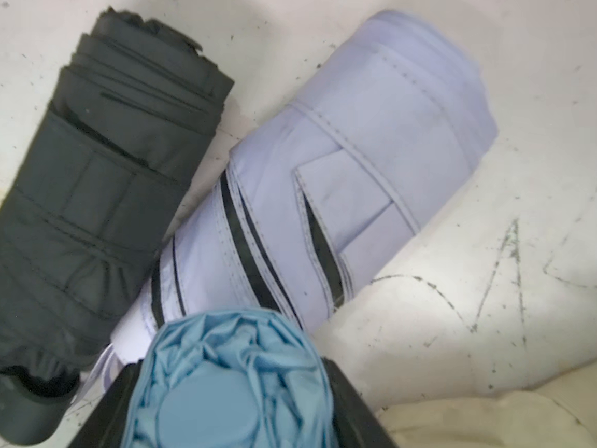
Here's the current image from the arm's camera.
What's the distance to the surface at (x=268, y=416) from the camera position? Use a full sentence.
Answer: From where the picture was taken, the surface at (x=268, y=416) is about 3.0 inches away.
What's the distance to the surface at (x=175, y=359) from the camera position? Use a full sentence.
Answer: From where the picture was taken, the surface at (x=175, y=359) is about 3.1 inches away.
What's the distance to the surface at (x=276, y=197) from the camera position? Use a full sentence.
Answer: From where the picture was taken, the surface at (x=276, y=197) is about 4.7 inches away.
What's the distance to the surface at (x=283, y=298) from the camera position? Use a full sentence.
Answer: From where the picture was taken, the surface at (x=283, y=298) is about 4.9 inches away.
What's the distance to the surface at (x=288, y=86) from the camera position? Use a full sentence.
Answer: From where the picture was taken, the surface at (x=288, y=86) is about 5.9 inches away.
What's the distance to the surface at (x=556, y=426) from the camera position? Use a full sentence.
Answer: From where the picture was taken, the surface at (x=556, y=426) is about 5.9 inches away.
